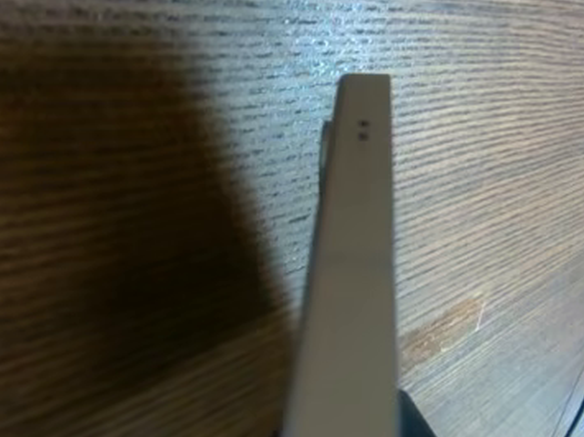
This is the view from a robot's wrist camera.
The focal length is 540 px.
* **sensor-to-pixel 58,419 distance:** 3.5 inches
* **farther from lens, pixel 58,30 or pixel 535,158:** Pixel 535,158
* **camera-to-pixel 395,91 distance:** 4.5 inches
* **pixel 474,132 or pixel 86,293 in front:** Pixel 86,293
* **3D distance between pixel 474,132 and pixel 395,91:** 1.5 inches
